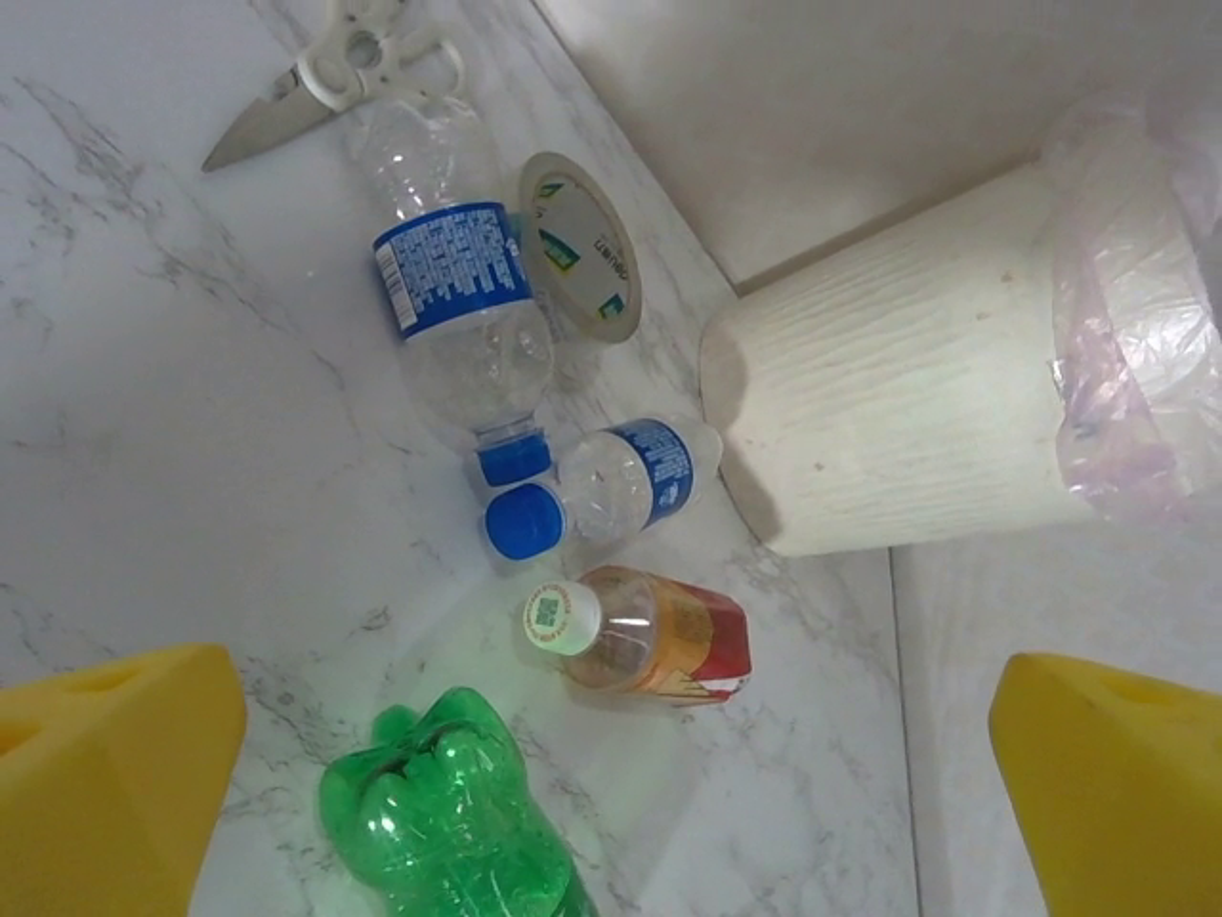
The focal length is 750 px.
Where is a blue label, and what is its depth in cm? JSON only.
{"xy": [451, 262], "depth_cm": 28.9}
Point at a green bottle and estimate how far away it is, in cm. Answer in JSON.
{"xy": [430, 812], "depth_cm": 21.8}
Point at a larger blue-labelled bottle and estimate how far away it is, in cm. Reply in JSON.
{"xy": [472, 325], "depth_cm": 29.4}
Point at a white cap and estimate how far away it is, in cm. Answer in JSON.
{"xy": [562, 616], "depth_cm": 30.8}
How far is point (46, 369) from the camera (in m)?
0.21
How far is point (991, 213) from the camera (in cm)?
45.8
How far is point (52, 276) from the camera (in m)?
0.22
